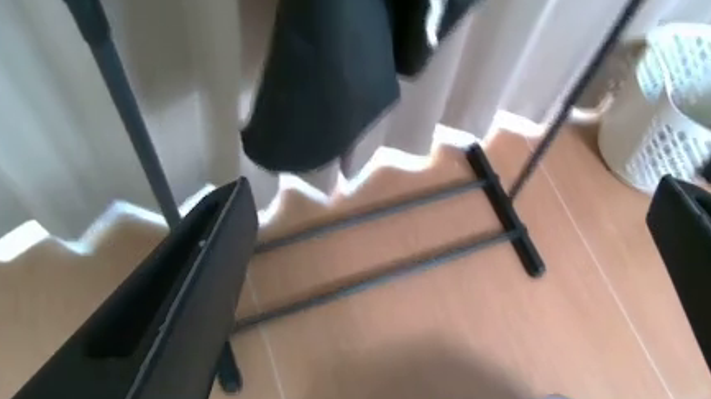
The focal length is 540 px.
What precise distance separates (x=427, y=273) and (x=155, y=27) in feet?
2.468

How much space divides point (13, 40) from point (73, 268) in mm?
566

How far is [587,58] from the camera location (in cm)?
122.6

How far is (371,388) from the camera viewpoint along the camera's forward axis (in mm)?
1116

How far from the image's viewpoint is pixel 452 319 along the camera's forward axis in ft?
3.945

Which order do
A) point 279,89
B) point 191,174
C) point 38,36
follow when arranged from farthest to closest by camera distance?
point 191,174 > point 38,36 > point 279,89

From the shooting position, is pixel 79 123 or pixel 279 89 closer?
pixel 279 89

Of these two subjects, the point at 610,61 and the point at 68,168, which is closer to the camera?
the point at 68,168

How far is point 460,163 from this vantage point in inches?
55.88

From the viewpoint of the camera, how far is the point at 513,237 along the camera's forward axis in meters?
1.299

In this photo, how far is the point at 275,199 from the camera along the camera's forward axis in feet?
4.337

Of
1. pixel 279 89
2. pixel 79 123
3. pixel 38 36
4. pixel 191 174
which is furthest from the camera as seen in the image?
pixel 191 174

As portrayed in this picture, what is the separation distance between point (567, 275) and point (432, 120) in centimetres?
50.5

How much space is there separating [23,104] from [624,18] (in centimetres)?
93.9

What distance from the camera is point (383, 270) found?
124.6 cm

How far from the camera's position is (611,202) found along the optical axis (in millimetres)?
1395

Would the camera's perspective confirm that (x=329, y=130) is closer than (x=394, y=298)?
Yes

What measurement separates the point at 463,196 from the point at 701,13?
0.759 metres

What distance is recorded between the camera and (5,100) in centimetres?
87.3

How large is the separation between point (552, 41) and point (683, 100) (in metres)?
0.566

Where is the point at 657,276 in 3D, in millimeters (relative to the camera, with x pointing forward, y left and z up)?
(1292, -771, -196)

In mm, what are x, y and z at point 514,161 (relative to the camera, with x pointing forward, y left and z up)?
(1440, -436, 105)

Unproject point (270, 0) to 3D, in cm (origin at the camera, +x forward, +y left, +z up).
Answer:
(82.8, 12.4, 29.5)
